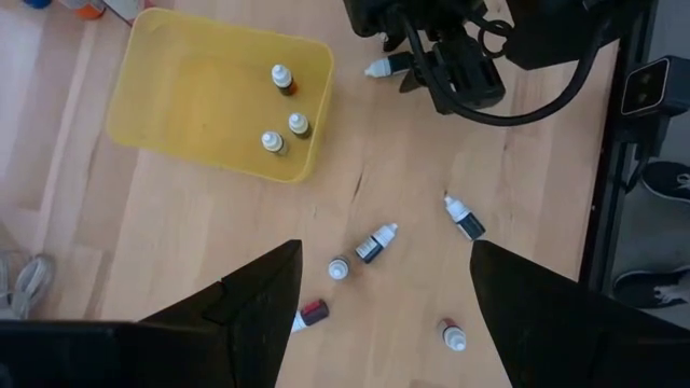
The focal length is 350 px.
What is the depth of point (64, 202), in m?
0.374
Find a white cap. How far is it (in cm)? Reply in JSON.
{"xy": [281, 73], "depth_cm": 32.6}
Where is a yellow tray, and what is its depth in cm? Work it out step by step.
Position in the image: (197, 102)
Edge pixels: (206, 163), (238, 27)
Size in pixels = sqrt((238 - 206)**2 + (163 - 27)**2) = 140 px
Physical size ~ 14.0 cm
Depth = focal length * physical size / size in pixels = 350 * 14.0 / 140 = 35.0 cm
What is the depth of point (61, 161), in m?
0.377
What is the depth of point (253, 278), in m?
0.077
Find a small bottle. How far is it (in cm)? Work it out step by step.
Position in the image: (368, 251)
Edge pixels: (360, 258), (394, 223)
Size in pixels = sqrt((394 - 360)**2 + (258 - 223)**2) = 49 px
Physical size ~ 4.8 cm
Depth = focal length * physical size / size in pixels = 350 * 4.8 / 49 = 34.3 cm
